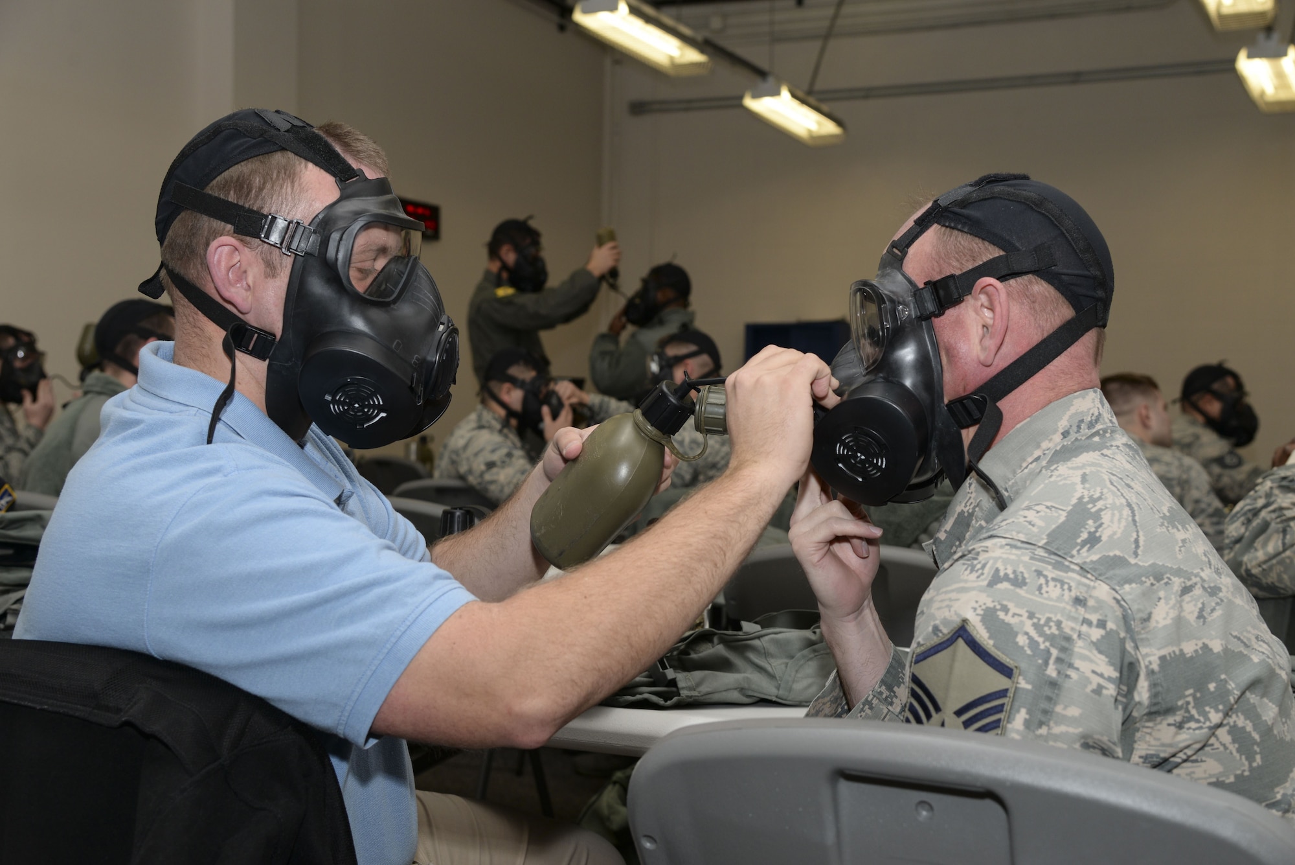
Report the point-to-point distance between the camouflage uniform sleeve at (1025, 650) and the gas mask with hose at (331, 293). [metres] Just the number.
0.68
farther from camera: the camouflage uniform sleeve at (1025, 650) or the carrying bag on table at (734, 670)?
carrying bag on table
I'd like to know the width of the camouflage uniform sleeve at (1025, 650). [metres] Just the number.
0.20
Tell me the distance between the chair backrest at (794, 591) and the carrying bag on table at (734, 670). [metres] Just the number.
0.40
